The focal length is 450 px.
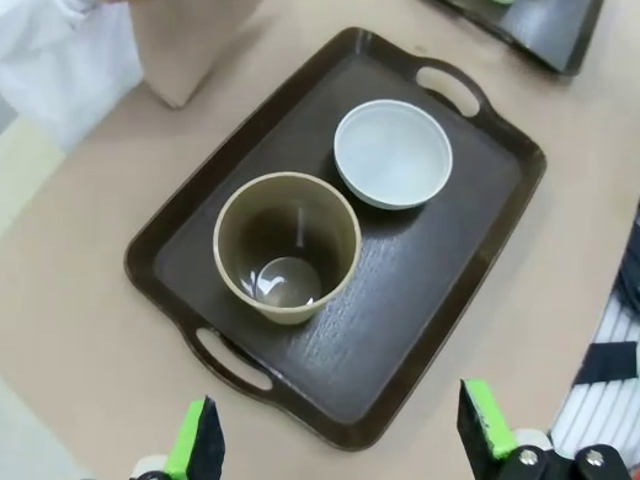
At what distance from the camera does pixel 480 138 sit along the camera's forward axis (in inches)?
19.31

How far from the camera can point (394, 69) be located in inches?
20.00

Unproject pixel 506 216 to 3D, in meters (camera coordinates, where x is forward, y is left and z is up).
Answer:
(0.452, -0.200, 0.026)

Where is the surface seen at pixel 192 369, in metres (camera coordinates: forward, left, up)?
(0.388, 0.117, -0.119)

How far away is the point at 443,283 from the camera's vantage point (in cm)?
43.2

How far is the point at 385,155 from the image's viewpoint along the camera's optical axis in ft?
1.498

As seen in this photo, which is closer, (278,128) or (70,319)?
(70,319)

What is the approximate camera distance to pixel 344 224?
0.934 feet

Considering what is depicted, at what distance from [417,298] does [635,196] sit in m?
0.355

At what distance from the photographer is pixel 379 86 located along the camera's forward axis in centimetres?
49.9

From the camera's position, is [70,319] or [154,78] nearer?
[70,319]

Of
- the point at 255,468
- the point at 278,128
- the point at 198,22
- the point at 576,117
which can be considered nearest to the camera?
the point at 255,468

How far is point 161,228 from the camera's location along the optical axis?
0.408m

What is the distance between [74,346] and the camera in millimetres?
382

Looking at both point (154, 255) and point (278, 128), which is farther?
point (278, 128)

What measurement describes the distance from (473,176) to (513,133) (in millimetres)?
77

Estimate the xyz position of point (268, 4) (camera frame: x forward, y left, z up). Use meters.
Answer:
(0.535, 0.067, 0.312)

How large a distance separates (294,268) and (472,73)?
0.343 meters

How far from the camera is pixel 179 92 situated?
457 mm

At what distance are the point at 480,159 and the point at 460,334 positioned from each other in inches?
7.80

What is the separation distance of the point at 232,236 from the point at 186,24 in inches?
9.87

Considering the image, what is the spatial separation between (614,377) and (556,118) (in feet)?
1.275

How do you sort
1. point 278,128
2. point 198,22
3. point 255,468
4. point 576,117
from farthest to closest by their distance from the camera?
point 576,117 > point 278,128 > point 198,22 > point 255,468
